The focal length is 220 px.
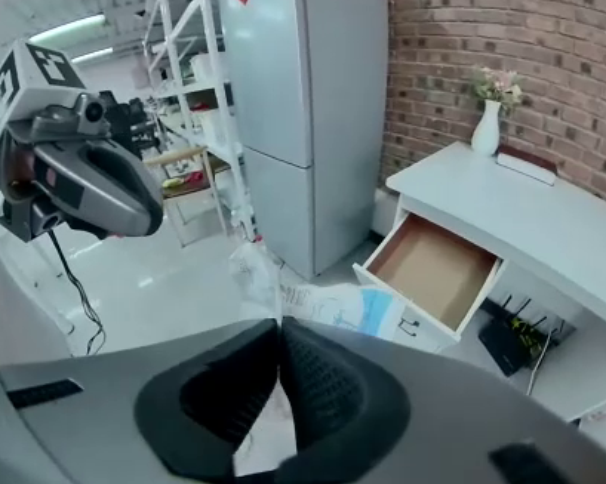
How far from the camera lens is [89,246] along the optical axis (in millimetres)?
1556

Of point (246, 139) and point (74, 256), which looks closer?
point (246, 139)

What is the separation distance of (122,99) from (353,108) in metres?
6.085

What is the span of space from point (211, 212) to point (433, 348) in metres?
1.878

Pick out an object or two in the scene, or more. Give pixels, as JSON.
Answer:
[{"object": "vase", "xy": [485, 130]}]

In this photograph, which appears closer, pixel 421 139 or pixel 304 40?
pixel 304 40

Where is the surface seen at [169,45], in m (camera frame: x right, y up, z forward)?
(-1.088, 1.623, 1.232)

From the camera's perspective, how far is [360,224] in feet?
4.754

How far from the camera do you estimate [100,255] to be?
1488 millimetres

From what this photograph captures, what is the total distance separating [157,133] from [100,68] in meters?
2.972

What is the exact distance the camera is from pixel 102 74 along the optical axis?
3.107m

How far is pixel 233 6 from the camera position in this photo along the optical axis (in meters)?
0.613

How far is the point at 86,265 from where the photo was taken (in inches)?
54.96

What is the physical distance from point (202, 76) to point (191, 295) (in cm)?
137.7

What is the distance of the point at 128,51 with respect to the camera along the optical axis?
124.93 inches

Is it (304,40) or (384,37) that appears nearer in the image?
(304,40)

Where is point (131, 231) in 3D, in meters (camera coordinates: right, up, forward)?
(-0.118, 0.004, 0.129)

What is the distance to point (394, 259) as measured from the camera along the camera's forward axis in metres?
0.749
